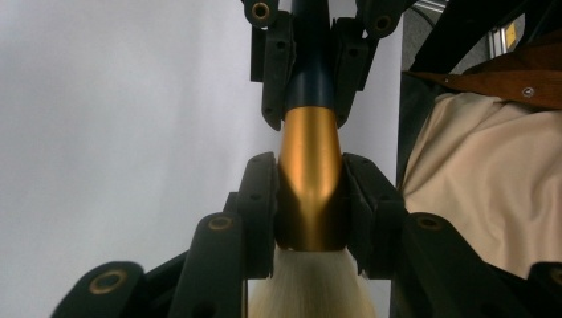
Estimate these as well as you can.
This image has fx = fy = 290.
Q: what's the real distance the spot at pixel (147, 48) to the brush at (309, 153)
Round it. Don't use digits.
A: fifteen centimetres
Q: Looking at this photo, is the spot at pixel (147, 48) or the brush at (309, 153) farther from where the picture was taken?
A: the spot at pixel (147, 48)
Q: Which is closer to where the photo was taken from, the spot at pixel (499, 154) or the spot at pixel (358, 126)?
A: the spot at pixel (358, 126)
Q: what depth is the spot at pixel (167, 100) at
Round it. Don't use digits.
A: seventeen centimetres
Q: please estimate depth for the spot at pixel (297, 78)
Round it. Don't use digits.
A: nine centimetres
Q: In this picture, how far from the camera is the spot at pixel (297, 102)? Round it. Don't use digits.
A: nine centimetres
Q: the depth at the spot at pixel (190, 180)? Round it. Don't use digits.
A: sixteen centimetres
